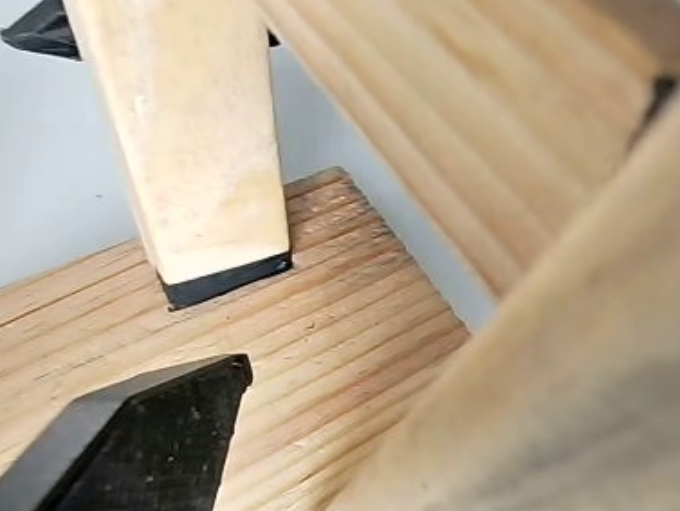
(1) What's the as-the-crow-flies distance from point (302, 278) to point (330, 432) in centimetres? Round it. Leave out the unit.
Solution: 6
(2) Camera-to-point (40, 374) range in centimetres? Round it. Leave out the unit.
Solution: 16
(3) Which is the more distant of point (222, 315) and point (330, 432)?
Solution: point (222, 315)
